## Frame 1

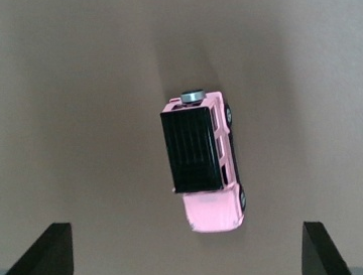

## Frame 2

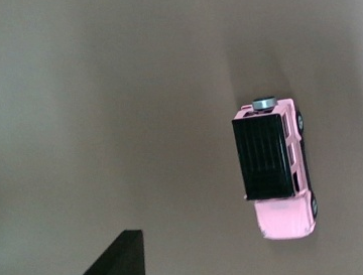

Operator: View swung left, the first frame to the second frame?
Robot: yes
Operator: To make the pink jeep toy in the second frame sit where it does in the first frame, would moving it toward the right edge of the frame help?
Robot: no
